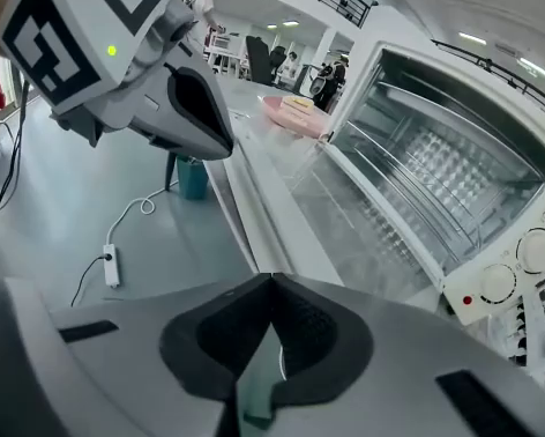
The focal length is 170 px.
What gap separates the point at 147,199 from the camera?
93.4cm

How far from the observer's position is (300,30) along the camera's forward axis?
3286mm

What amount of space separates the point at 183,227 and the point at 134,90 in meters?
0.967

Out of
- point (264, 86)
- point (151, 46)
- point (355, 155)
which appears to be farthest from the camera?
point (264, 86)

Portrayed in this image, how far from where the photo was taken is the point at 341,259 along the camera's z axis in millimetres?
205

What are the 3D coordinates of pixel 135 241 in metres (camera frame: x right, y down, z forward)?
(-0.698, 0.140, 0.778)

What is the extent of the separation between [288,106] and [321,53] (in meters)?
5.506

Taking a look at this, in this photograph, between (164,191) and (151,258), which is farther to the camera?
(164,191)

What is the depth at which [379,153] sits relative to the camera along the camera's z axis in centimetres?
40.7

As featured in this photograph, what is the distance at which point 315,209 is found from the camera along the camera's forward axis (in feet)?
0.797

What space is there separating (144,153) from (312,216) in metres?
1.487

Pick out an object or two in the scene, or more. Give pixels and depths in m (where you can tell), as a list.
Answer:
- teal bin (189, 177): 0.898 m
- white power strip (112, 266)

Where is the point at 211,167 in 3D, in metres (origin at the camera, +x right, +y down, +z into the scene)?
(-0.083, -0.068, 0.223)

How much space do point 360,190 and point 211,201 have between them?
3.194 ft

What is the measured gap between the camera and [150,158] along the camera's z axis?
1.126 metres

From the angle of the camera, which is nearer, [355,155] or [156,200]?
[355,155]

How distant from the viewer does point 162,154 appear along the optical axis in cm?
119.2

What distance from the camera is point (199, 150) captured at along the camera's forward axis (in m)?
0.130
